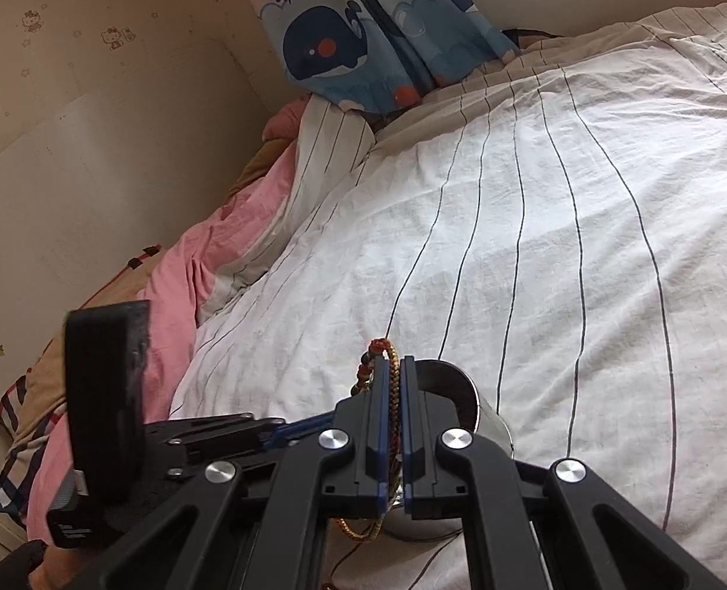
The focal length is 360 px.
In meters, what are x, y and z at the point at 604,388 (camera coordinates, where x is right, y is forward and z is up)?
(0.123, 0.153, -0.050)

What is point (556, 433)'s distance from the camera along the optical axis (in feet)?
0.52

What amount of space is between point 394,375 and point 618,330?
142 mm

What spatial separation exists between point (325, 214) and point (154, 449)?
0.58m

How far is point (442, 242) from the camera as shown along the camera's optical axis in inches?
14.72

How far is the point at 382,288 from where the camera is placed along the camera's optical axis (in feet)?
1.16

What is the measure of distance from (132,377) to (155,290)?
17.43 inches

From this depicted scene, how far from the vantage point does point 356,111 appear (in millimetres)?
785

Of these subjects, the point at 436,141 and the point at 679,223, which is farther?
the point at 436,141

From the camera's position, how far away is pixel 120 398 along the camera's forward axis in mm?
101

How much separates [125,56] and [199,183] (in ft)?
1.72

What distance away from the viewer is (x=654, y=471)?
0.10 m

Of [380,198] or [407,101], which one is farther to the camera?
[407,101]

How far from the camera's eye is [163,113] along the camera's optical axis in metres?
0.88

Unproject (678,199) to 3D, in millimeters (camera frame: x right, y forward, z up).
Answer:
(250, 200, 75)

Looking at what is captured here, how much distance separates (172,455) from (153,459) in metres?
0.01

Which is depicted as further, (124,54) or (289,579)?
(124,54)

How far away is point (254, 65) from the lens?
1.06 metres

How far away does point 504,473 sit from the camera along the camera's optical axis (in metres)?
0.07

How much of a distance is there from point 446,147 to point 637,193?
0.41m

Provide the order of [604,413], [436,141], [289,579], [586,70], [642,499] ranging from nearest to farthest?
[289,579]
[642,499]
[604,413]
[586,70]
[436,141]

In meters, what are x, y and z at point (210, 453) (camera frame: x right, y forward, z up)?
(-0.073, 0.148, -0.074)

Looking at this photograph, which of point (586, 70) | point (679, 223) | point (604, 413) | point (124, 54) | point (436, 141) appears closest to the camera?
point (604, 413)
